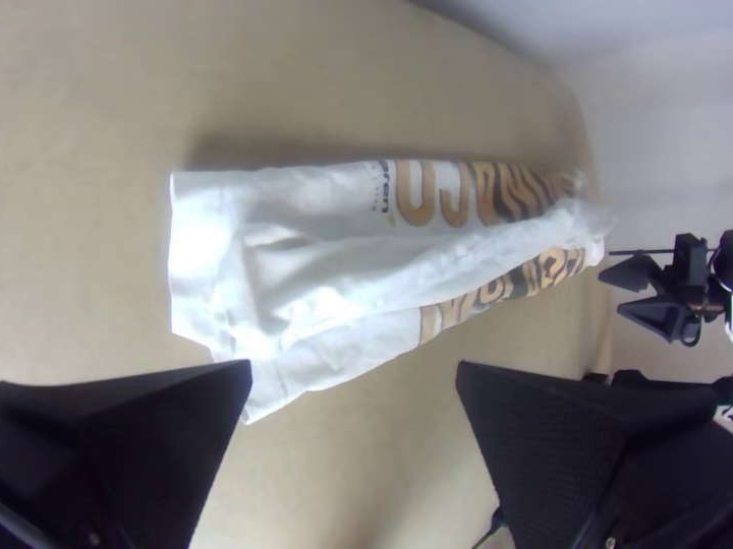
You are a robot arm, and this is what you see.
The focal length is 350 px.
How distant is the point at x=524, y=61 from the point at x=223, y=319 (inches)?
25.3 inches
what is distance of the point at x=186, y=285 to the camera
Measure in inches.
7.5 inches
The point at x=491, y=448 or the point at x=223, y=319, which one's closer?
The point at x=491, y=448
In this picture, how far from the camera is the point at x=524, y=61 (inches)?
20.0 inches
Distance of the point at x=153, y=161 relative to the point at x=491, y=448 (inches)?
9.0 inches
